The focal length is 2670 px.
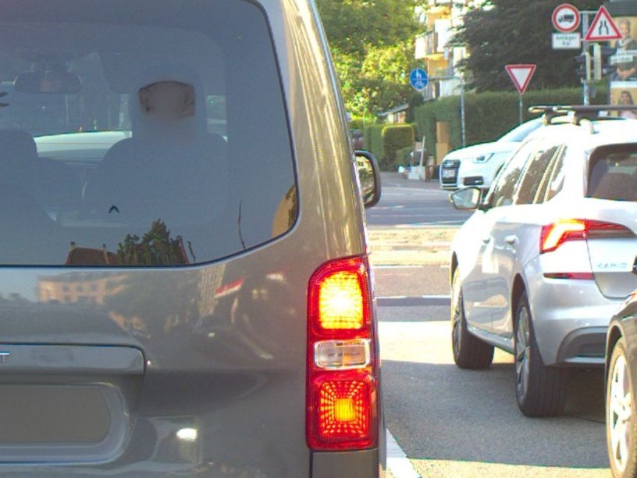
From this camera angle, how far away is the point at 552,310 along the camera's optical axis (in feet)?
44.8

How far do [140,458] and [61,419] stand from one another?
182mm

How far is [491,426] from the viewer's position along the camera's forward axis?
1374 centimetres

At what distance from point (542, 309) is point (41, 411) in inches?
345

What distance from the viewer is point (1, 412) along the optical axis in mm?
5521

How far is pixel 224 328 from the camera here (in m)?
5.57

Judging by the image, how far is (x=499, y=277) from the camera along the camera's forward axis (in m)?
15.7

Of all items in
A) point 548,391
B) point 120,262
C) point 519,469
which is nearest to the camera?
point 120,262

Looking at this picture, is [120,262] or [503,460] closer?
[120,262]

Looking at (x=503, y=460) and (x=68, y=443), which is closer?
(x=68, y=443)

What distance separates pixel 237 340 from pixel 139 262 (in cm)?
26

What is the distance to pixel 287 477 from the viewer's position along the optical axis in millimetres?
5610

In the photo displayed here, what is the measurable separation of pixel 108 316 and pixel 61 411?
8.7 inches

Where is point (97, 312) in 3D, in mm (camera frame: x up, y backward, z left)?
(-152, -5542, 458)

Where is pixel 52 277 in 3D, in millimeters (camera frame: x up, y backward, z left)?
(-80, -5561, 553)

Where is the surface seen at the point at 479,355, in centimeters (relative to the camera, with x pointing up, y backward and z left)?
(-72, -1663, -99)

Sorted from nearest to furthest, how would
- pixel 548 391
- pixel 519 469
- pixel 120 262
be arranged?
1. pixel 120 262
2. pixel 519 469
3. pixel 548 391

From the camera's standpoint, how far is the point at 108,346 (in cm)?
554

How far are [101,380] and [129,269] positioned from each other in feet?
0.79

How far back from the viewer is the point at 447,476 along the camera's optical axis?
38.6 feet

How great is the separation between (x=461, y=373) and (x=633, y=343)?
5.23 meters

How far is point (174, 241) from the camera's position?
5681mm
